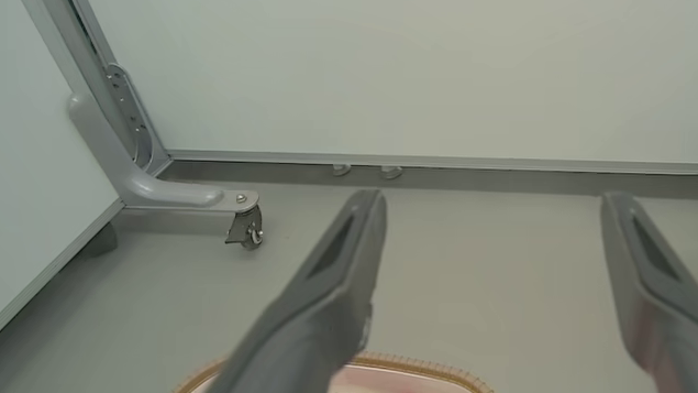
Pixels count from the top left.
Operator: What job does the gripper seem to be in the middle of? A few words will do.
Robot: Unclear; possibly approaching a pinkish object
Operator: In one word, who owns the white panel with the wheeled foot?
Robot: Unknown
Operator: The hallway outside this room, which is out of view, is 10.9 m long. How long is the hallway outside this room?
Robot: The hallway is 10.9 m long.
Operator: What's the camera depth reading for the surface at (x=508, y=248)?
Robot: 79.8 cm.
Operator: Between the surface at (x=286, y=350) and the surface at (x=523, y=218), which is at greater depth?
Robot: The surface at (x=523, y=218).
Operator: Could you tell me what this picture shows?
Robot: Two dark grey gripper fingers reach over a grey floor toward a pinkish object with a tan, ridged rim, with white panels and a caster wheel behind.
Operator: Work out which of the surface at (x=264, y=268) and the spot at (x=452, y=379) is closer to the camera.
Robot: The spot at (x=452, y=379).
